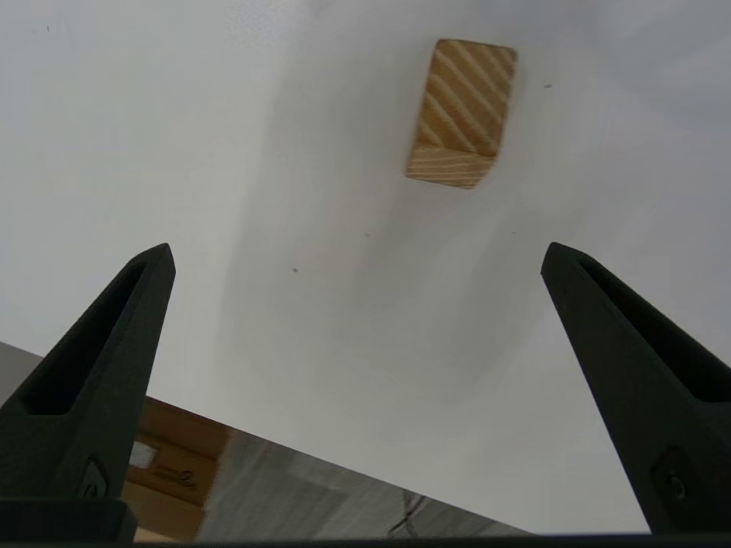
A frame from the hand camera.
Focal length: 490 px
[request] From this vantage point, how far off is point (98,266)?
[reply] 236 millimetres
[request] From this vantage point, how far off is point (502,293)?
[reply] 210 millimetres
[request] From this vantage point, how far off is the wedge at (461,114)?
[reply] 152 millimetres
